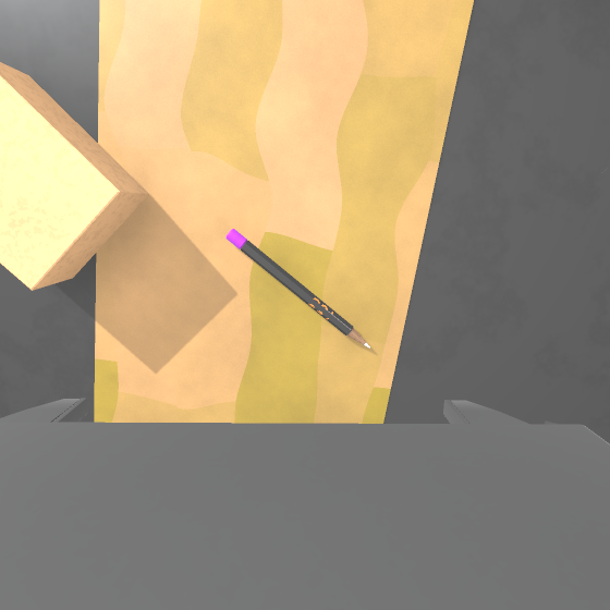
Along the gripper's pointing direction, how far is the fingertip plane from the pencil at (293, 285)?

0.181 meters.

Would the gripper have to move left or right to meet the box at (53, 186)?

Left.

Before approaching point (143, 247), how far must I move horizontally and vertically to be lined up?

0.108 meters to the left / 0.032 meters up.

